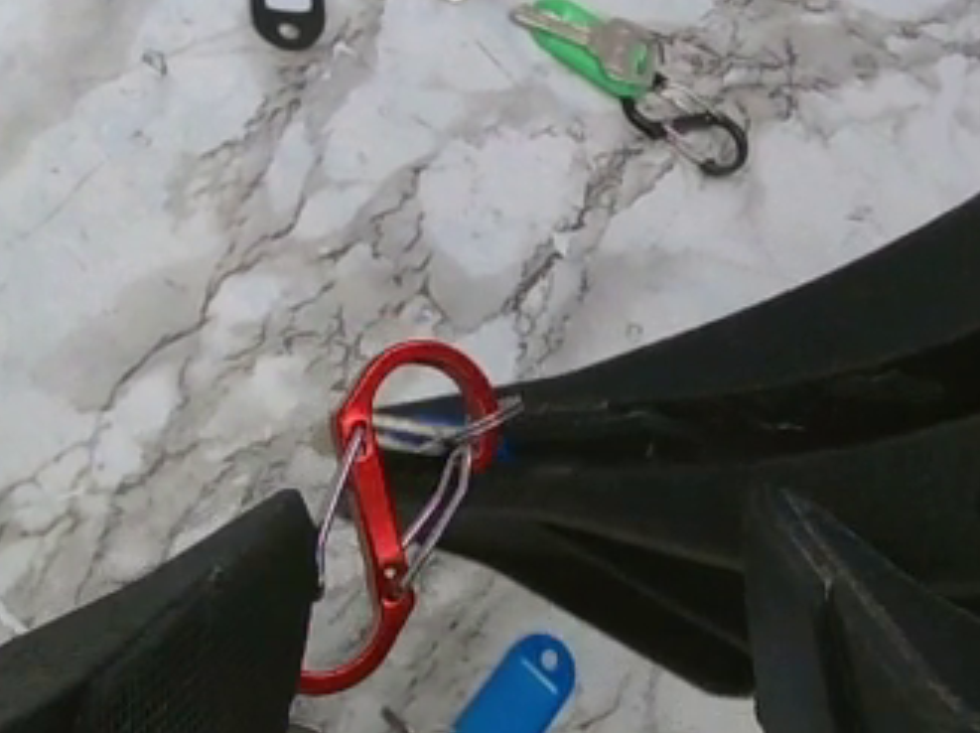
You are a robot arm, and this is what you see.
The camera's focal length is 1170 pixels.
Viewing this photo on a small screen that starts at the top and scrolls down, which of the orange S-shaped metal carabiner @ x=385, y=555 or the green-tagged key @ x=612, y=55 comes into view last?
the orange S-shaped metal carabiner
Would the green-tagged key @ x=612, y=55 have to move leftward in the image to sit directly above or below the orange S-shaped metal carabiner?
yes
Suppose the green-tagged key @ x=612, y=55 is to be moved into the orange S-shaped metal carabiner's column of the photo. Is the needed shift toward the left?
yes
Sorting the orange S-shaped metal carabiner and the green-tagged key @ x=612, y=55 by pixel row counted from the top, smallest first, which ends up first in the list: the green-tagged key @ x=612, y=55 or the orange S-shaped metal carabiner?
the green-tagged key
